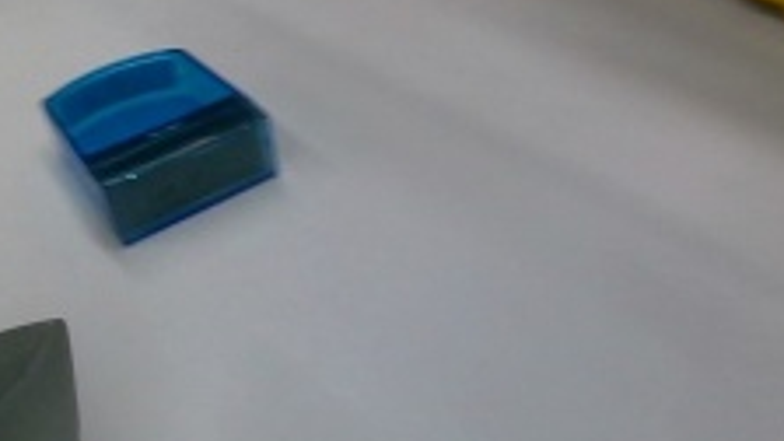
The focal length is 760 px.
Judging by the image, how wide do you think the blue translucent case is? Approximately 4.7 cm
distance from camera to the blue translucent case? Approximately 20.8 cm
